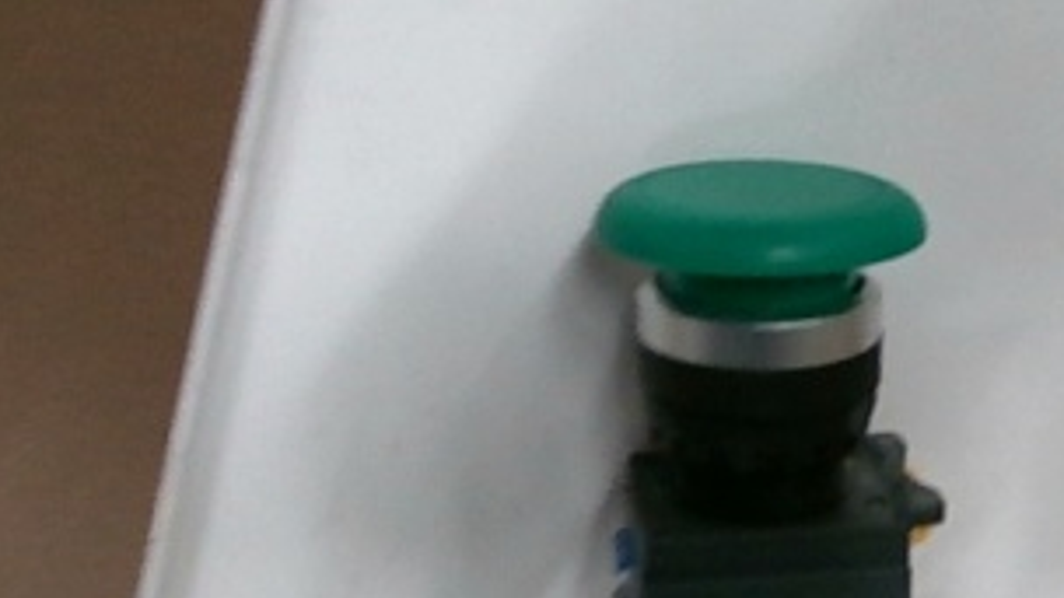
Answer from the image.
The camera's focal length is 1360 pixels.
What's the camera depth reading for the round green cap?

around 18.6 cm

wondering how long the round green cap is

around 4.5 cm

